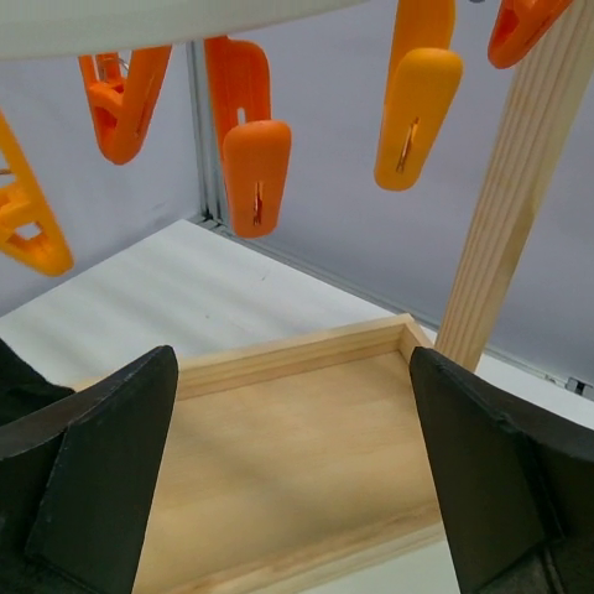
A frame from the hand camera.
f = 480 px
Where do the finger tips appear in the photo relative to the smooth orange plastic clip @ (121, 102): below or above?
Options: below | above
below
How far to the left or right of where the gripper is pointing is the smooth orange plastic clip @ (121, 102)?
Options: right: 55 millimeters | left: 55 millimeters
left: 55 millimeters
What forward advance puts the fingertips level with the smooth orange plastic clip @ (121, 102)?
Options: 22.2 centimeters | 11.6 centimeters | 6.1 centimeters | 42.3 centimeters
6.1 centimeters
